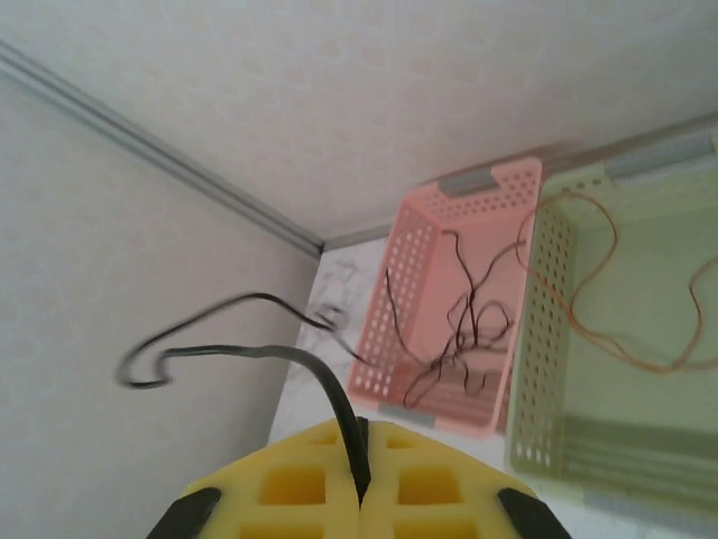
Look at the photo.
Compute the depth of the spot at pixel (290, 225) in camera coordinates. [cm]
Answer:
Looks like 88 cm.
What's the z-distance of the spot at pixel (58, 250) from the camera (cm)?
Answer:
Around 63 cm.
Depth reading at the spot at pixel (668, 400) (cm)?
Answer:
Its depth is about 37 cm.
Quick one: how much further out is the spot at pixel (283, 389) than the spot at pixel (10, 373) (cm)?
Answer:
It's 21 cm farther away.
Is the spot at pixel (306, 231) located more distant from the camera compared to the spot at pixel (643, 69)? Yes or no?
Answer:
yes
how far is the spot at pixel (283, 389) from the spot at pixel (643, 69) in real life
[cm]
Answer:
Roughly 67 cm.
